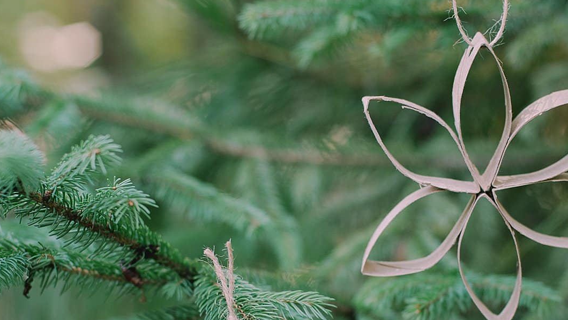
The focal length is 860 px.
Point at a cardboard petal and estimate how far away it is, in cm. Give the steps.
Position in the image: (457, 107)
Edge pixels: (475, 35), (487, 188)
Apparent size = √((487 - 475)² + (188 - 35)²) = 153 px
Physical size ≈ 6.1 cm
Depth = focal length × physical size / apparent size = 860 × 6.1 / 153 = 34.3 cm
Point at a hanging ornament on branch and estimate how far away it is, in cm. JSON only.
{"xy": [492, 171], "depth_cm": 34.4}
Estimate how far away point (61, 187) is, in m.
0.31
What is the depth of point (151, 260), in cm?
35.5
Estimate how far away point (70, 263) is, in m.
0.34
